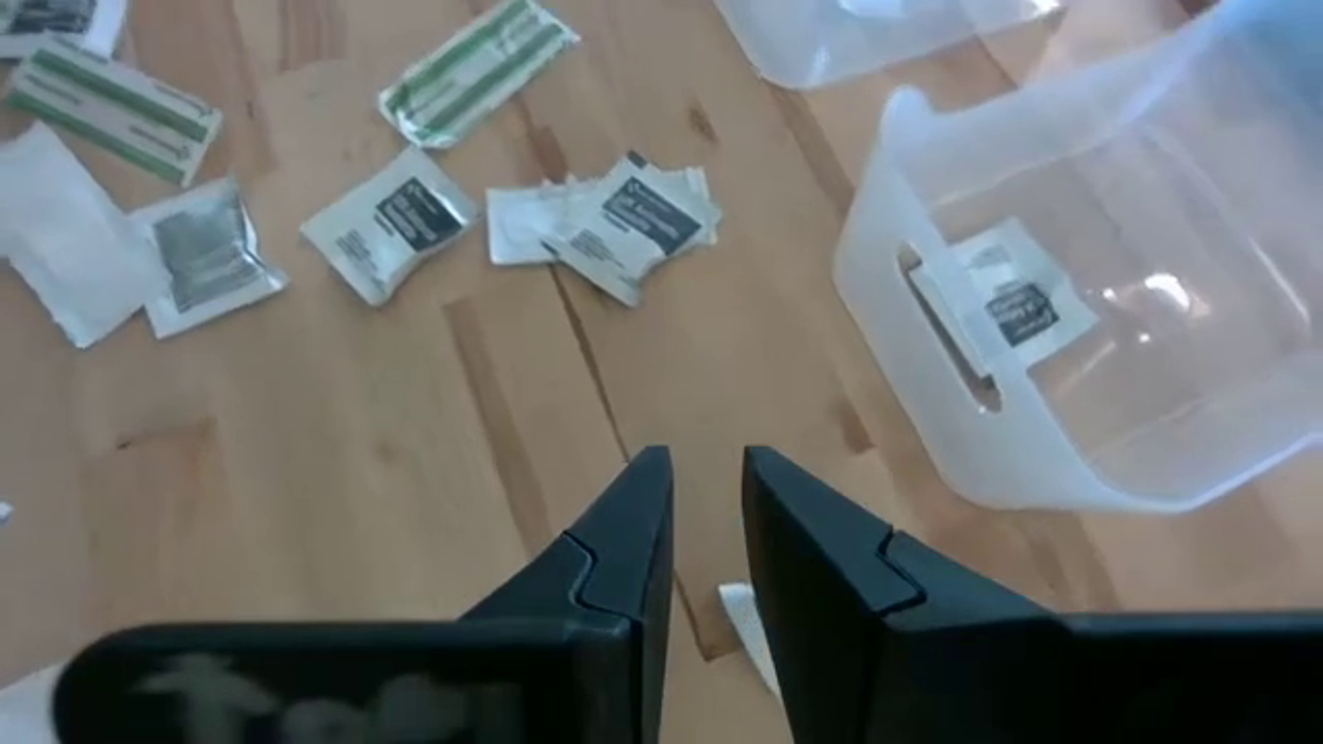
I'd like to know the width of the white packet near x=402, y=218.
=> 2.2 inches
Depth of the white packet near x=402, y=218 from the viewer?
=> 10.5 inches
